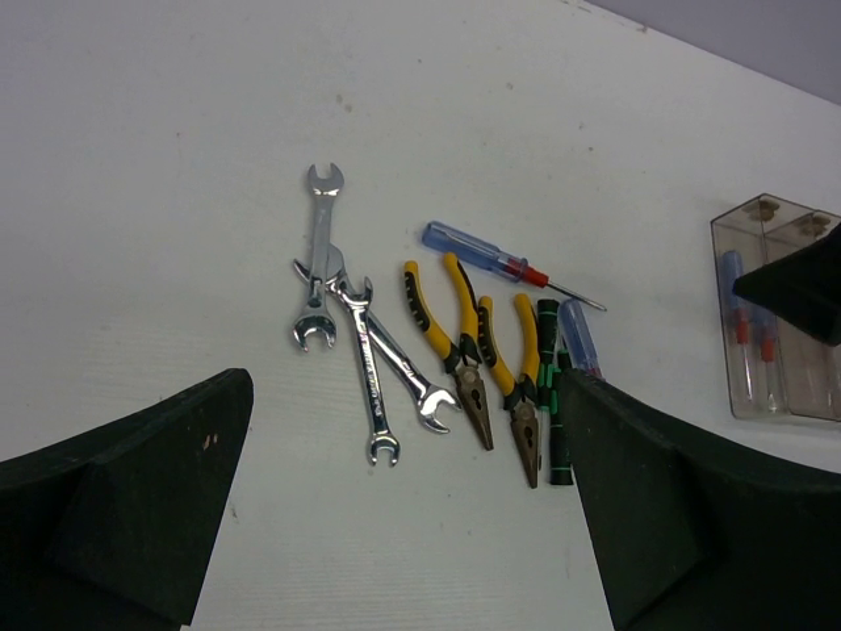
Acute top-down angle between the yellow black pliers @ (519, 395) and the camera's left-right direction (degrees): 88
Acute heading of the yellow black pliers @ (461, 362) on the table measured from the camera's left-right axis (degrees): 71
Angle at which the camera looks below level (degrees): 64
